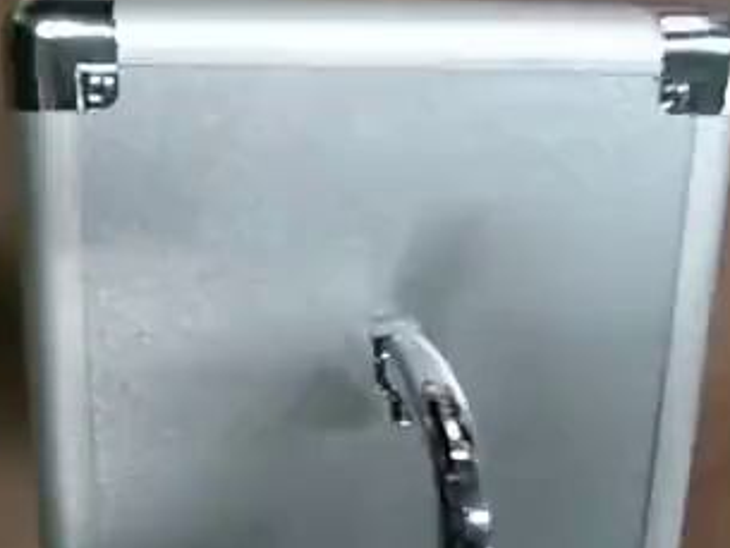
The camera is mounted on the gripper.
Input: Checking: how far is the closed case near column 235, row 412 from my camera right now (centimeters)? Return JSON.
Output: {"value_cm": 20.2}
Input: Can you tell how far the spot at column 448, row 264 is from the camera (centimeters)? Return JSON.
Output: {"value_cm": 20.3}
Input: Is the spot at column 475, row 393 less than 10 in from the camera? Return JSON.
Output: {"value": true}
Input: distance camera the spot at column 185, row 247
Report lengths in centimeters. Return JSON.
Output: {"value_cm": 19.1}
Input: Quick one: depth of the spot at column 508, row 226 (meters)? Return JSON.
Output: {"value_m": 0.204}
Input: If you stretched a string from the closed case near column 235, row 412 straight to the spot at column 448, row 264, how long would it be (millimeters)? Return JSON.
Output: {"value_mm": 57}
